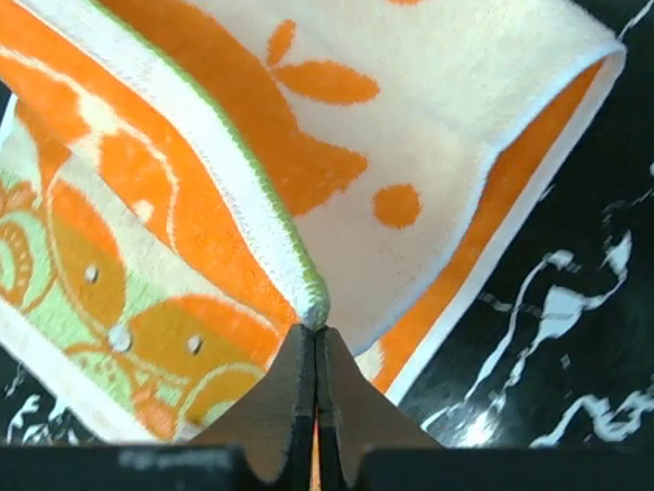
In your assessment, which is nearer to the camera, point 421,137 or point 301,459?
point 301,459

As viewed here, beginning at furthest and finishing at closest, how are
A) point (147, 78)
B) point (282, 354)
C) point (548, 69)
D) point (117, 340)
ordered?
1. point (117, 340)
2. point (548, 69)
3. point (147, 78)
4. point (282, 354)

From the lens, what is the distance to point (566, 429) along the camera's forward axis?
22.5cm

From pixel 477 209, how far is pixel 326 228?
5.8 cm

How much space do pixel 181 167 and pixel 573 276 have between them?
0.146 metres

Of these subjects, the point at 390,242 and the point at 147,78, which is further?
the point at 390,242

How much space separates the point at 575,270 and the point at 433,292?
0.053 m

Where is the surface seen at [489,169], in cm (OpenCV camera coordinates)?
(5.7, -2.7, 21.5)

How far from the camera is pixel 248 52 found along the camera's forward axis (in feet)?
0.832

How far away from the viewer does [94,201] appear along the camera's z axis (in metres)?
0.291

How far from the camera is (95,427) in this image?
293 mm

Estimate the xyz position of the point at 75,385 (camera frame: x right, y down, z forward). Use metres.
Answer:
(-0.125, 0.070, 0.299)

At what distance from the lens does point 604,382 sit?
22.1 cm

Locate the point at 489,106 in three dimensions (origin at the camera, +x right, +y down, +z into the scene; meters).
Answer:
(0.058, -0.049, 0.217)

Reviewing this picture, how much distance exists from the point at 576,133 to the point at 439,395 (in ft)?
0.368

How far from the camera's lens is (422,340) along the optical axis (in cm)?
24.3

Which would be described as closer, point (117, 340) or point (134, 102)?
point (134, 102)

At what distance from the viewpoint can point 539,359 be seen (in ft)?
0.750

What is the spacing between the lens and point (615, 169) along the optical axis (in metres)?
0.222

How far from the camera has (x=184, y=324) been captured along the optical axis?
27.7 centimetres

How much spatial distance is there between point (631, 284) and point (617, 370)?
0.031 m

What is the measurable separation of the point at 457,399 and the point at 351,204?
0.087 meters

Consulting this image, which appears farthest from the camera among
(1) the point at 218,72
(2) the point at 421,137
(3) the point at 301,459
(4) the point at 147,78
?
(1) the point at 218,72
